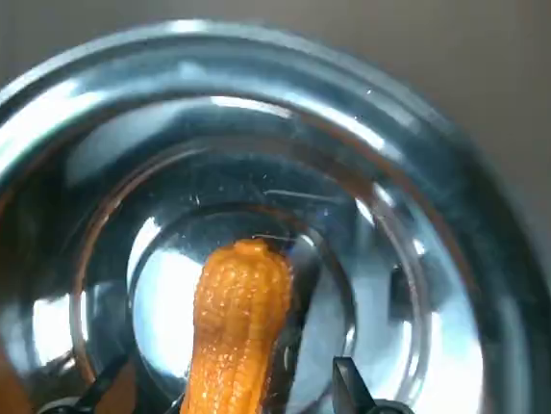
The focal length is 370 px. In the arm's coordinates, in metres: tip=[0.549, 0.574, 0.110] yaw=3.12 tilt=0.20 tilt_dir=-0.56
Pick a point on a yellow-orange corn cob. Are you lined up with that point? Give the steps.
Yellow-orange corn cob: pixel (242, 294)
Going straight down, the gripper lands at: (244, 349)
Gap right in the picture ≈ 0.000 m
Gap up in the picture ≈ 0.027 m
Picture right, in the arm's axes = (cos(yaw), sin(yaw)) = (cos(3.12), sin(3.12)) = (-1.000, 0.022)
Picture up, in the arm's axes = (-sin(yaw), cos(yaw)) = (-0.022, -1.000)
Move = gap right × picture right + gap up × picture up = 0.000 × (-1.000, 0.022) + 0.027 × (-0.022, -1.000) = (-0.001, -0.027) m
Goal = tip + move = (0.549, 0.574) + (-0.001, -0.027) = (0.548, 0.547) m
Distance to move = √((-0.001)² + (-0.027)²) = 0.027 m
Lined up (within 0.02 m)? 0.027 ≥ 0.02, so no
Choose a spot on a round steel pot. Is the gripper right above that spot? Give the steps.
Round steel pot: pixel (162, 143)
Going straight down, the gripper lands at: (244, 349)
Gap right in the picture ≈ -0.047 m
Gap up in the picture ≈ 0.102 m
Picture right, in the arm's axes = (cos(yaw), sin(yaw)) = (cos(3.12), sin(3.12)) = (-1.000, 0.022)
Picture up, in the arm's axes = (-sin(yaw), cos(yaw)) = (-0.022, -1.000)
Move = gap right × picture right + gap up × picture up = -0.047 × (-1.000, 0.022) + 0.102 × (-0.022, -1.000) = (0.045, -0.103) m
Goal = tip + move = (0.549, 0.574) + (0.045, -0.103) = (0.594, 0.471) m
Distance to move = √(0.045² + (-0.103)²) = 0.112 m
Lined up (within 0.02 m)? 0.112 ≥ 0.02, so no
